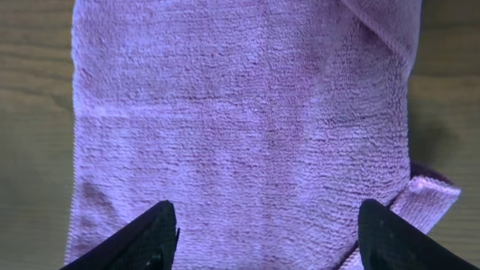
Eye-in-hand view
What's the z-distance of the purple cloth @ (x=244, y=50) from the camera? I need it in centimeters. Just the number.
19.6

If I wanted my jaws lined up with the purple cloth, how far would I slide sideways? I need it in centimeters.
1.3 left

